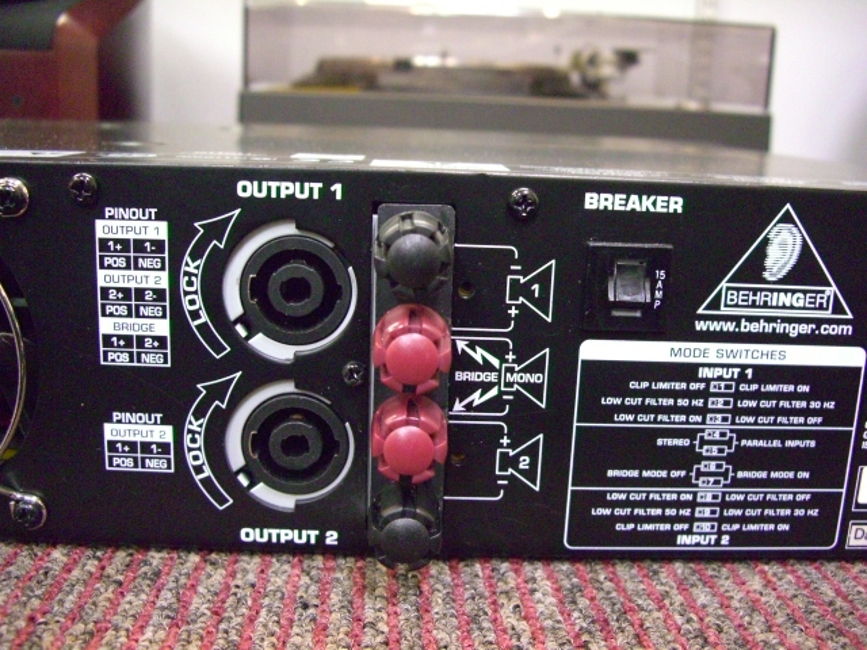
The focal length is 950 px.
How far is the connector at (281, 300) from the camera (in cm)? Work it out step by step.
Edge pixels: (287, 220), (287, 363)
Actual size ≈ 3.2 cm
Size in pixels = 363 - 220 = 143 px
Depth = focal length · actual size / size in pixels = 950 · 3.2 / 143 = 21.3 cm
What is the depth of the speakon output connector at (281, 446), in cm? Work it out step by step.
Edge pixels: (243, 400), (331, 491)
Actual size ≈ 3.0 cm
Size in pixels = √((331 - 243)² + (491 - 400)²) = 127 px
Depth = focal length · actual size / size in pixels = 950 · 3.0 / 127 = 22.4 cm
